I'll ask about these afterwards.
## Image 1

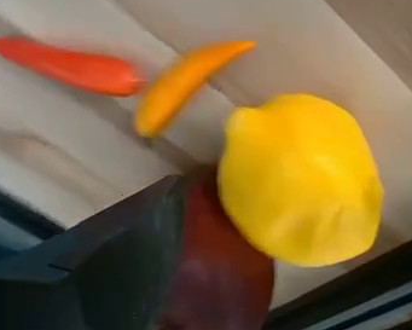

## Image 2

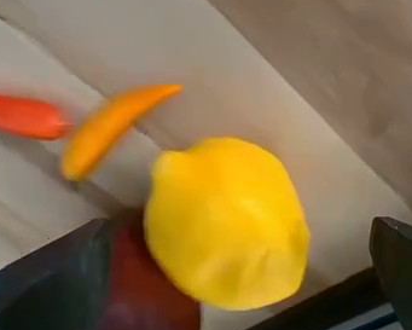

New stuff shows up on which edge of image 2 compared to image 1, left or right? right
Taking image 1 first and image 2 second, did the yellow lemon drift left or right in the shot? left
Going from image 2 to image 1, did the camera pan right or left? left
